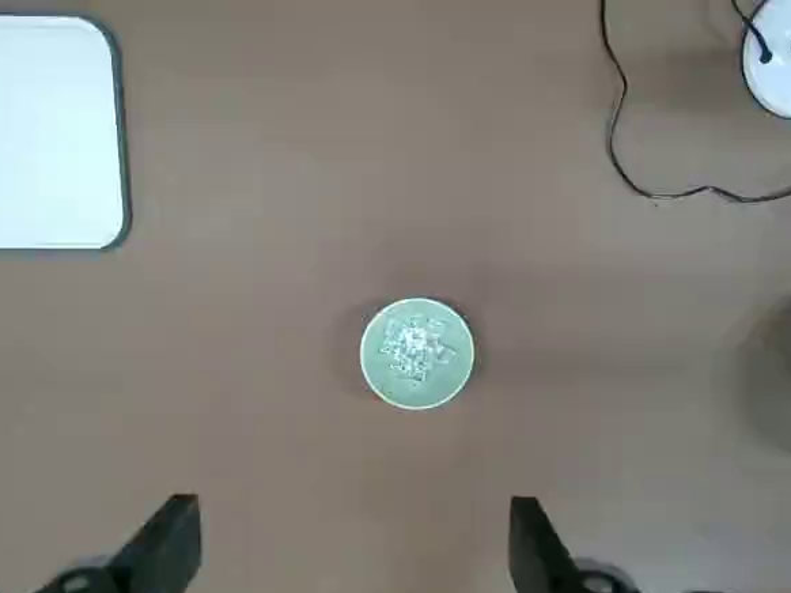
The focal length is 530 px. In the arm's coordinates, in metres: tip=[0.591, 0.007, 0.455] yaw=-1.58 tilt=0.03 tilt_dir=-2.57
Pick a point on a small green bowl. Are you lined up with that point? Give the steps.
Small green bowl: at (417, 343)
Where the gripper would land: (378, 321)
Gap right in the image ≈ 0.042 m
Gap up in the image ≈ -0.022 m
Image right, in the arm's axes = (cos(yaw), sin(yaw)) = (cos(-1.58), sin(-1.58)) = (-0.009, -1.000)
Image up, in the arm's axes = (-sin(yaw), cos(yaw)) = (1.000, -0.009)
Move = gap right × image right + gap up × image up = 0.042 × (-0.009, -1.000) + (-0.022) × (1.000, -0.009) = (-0.022, -0.042) m
Target = tip + move = (0.591, 0.007) + (-0.022, -0.042) = (0.569, -0.035) m
Distance to move = √((-0.022)² + (-0.042)²) = 0.047 m
Lined up (within 0.02 m)? 0.047 ≥ 0.02, so no
